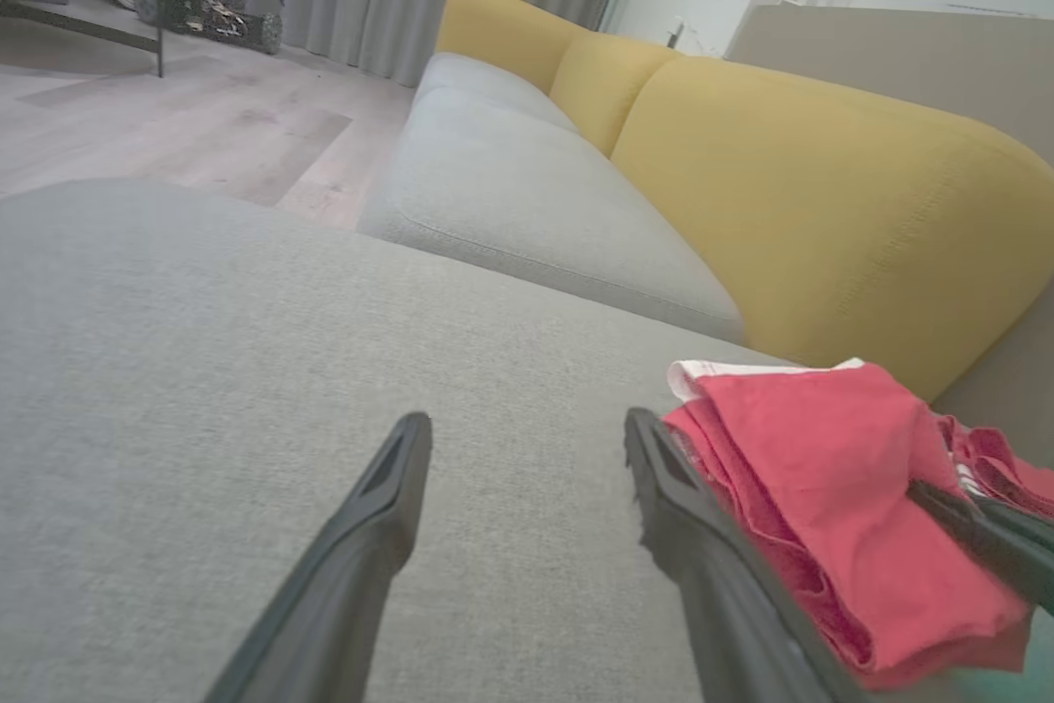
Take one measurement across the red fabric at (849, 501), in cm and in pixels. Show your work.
Physical size ≈ 17.6 cm
Opposite edges: (700, 399), (1027, 625)
Size in the image = sqrt((1027 - 700)^2 + (625 - 399)^2) = 397 px
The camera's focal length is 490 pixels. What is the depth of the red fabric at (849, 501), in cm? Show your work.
Depth = focal length * physical size / size in the image = 490 * 17.6 / 397 = 21.7 cm
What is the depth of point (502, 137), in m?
0.958
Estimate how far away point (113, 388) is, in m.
0.201
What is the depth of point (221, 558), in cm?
16.5
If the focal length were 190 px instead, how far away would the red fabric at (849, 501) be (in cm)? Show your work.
Depth = focal length * physical size / size in the image = 190 * 17.6 / 397 = 8.4 cm
